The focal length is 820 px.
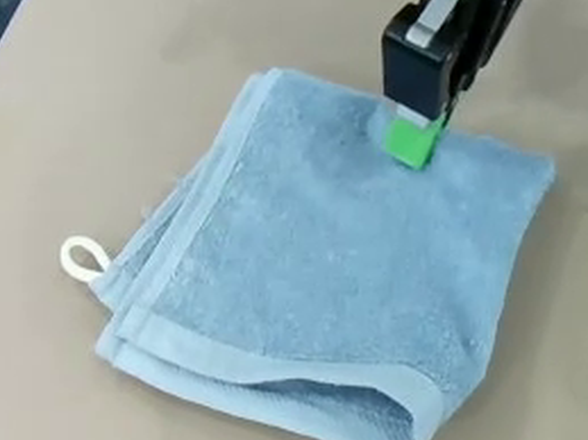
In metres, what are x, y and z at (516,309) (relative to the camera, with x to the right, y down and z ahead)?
(0.104, 0.042, 0.374)

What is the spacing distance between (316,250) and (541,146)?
0.13 meters

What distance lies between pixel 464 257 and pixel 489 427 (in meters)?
0.08

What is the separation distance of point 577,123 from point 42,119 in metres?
0.31

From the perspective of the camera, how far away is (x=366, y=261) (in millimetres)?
394

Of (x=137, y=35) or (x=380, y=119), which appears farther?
(x=137, y=35)

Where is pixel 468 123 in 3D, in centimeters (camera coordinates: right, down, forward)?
(9.4, -5.3, 43.7)

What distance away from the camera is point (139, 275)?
40.9 centimetres

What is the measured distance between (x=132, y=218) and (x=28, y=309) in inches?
2.88

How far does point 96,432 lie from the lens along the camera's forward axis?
0.37 metres

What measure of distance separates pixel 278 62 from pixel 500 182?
0.519 ft

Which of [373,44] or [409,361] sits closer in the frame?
[409,361]

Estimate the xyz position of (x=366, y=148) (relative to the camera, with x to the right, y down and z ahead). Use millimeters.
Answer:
(37, -37, 424)

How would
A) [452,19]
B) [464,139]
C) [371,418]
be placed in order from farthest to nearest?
[464,139] > [371,418] > [452,19]

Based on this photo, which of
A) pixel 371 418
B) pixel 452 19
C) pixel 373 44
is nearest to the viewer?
pixel 452 19

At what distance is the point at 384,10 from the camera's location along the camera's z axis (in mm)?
492

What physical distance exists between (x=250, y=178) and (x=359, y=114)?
67 millimetres

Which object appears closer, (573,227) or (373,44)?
(573,227)

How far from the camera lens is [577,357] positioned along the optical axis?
1.167ft

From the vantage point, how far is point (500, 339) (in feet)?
1.21

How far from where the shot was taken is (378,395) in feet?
1.16

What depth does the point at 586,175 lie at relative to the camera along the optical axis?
0.41 metres

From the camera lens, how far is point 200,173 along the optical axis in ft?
1.44
